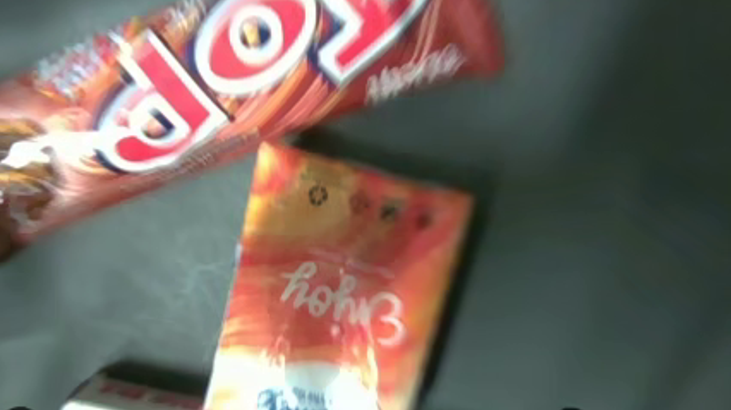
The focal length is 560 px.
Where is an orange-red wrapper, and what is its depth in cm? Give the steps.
Location: (350, 230)
Opposite edges: (233, 283), (432, 335)
Span in the image = √((432 - 233)² + (335 - 283)²) = 206 px
Real span ≈ 5.0 cm
Distance = focal length · real span / span in the image = 560 · 5.0 / 206 = 13.6 cm
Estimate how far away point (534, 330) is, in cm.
15.5
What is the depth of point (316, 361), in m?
0.14
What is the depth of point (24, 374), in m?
0.18
